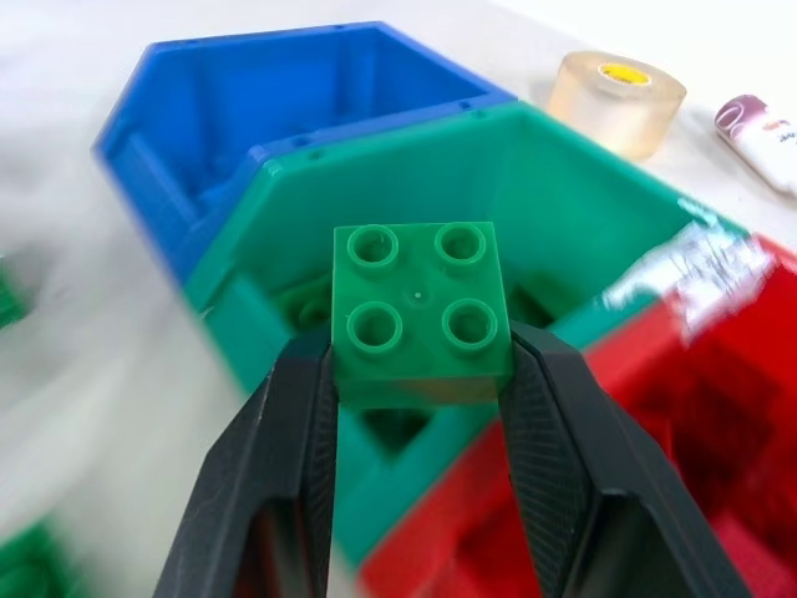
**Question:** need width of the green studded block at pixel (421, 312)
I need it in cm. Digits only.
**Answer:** 3.3

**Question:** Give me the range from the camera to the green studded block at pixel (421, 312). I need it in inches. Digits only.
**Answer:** 3.7

